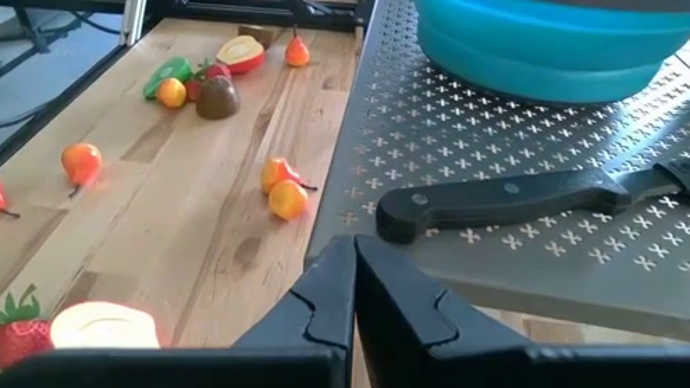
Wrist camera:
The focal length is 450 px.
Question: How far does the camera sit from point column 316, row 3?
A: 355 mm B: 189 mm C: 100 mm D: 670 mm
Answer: D: 670 mm

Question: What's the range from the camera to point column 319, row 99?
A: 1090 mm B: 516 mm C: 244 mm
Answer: B: 516 mm

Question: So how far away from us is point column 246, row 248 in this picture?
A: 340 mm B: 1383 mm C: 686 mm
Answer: A: 340 mm

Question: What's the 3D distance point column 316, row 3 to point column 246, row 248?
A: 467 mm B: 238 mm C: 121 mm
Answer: A: 467 mm

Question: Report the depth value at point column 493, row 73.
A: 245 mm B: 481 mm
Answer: A: 245 mm

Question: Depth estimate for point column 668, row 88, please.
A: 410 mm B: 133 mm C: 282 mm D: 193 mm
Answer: C: 282 mm

